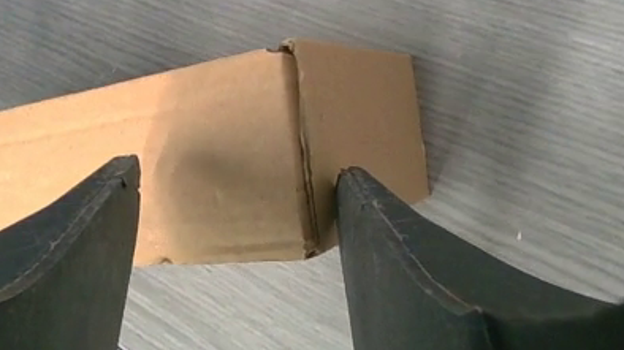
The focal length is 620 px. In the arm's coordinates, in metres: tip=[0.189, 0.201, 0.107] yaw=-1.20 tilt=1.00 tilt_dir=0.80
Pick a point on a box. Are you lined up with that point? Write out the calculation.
Box: at (241, 140)
Going straight down, the gripper lands at: (234, 174)
Error right in the image ≈ 0.002 m
Error up in the image ≈ 0.009 m
Image right, in the arm's axes = (cos(yaw), sin(yaw)) = (cos(-1.20), sin(-1.20)) = (0.362, -0.932)
Image up, in the arm's axes = (-sin(yaw), cos(yaw)) = (0.932, 0.362)
Move = error right * image right + error up * image up = 0.002 * (0.362, -0.932) + 0.009 * (0.932, 0.362) = (0.009, 0.001) m
Target = tip + move = (0.189, 0.201) + (0.009, 0.001) = (0.198, 0.202) m
Length of the move = sqrt(0.009^2 + 0.001^2) = 0.009 m
Lined up (within 0.02 m)? 0.009 < 0.02, so yes
